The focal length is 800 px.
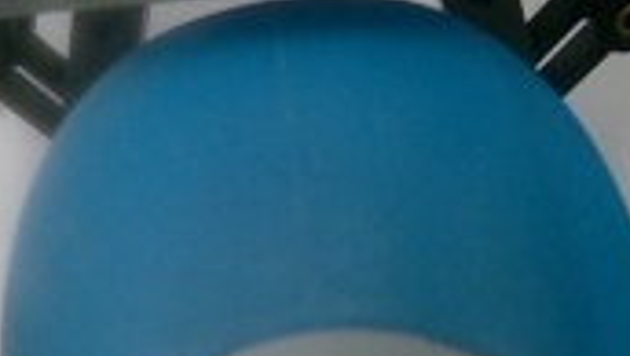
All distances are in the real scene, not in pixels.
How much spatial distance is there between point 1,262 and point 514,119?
0.242 metres

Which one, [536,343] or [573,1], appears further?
[573,1]

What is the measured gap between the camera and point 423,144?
0.247ft

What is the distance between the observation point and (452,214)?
72 mm

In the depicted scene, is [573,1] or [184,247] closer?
[184,247]

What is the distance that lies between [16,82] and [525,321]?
0.288 ft

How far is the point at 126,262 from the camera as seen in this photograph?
71mm

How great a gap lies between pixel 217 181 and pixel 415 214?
1.8cm

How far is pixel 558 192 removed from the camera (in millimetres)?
80

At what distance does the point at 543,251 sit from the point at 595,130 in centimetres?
21.2

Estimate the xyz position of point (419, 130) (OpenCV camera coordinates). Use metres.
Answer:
(0.009, -0.004, 0.076)

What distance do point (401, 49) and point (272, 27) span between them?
1.3 cm

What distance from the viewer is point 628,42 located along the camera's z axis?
0.104m

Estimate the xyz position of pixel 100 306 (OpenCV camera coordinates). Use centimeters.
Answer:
(-2.0, 1.2, 7.0)

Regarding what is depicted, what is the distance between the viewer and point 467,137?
0.077m

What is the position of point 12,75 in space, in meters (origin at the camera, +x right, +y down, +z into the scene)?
(-0.047, -0.016, 0.121)

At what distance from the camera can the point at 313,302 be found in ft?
0.216

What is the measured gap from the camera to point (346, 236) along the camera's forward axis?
0.069 m

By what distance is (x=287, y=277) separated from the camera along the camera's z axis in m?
0.067
